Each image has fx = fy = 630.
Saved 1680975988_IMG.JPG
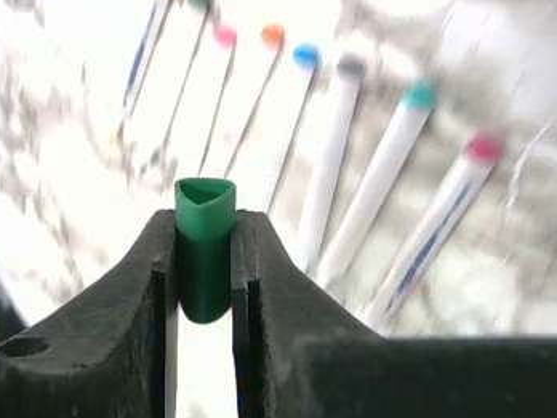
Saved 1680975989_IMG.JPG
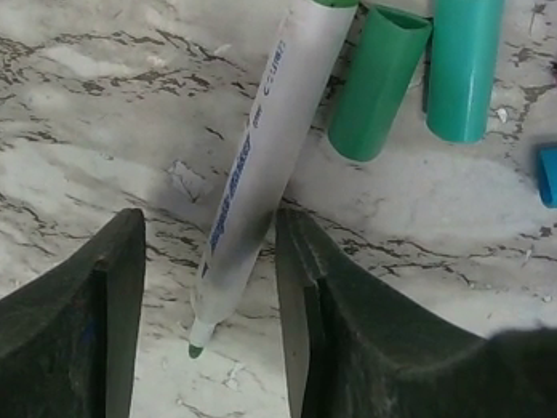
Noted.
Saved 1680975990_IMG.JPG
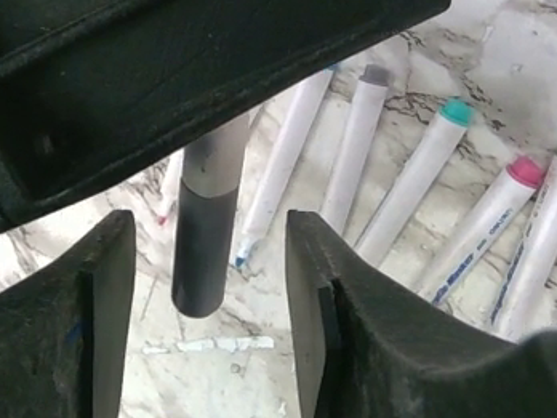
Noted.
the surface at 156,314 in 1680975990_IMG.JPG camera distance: 13.8in
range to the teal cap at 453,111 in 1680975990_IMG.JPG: 9.4in
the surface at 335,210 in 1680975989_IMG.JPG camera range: 6.0in
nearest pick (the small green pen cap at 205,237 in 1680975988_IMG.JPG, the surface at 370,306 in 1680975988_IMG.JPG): the small green pen cap at 205,237 in 1680975988_IMG.JPG
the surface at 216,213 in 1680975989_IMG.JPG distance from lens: 6.2in
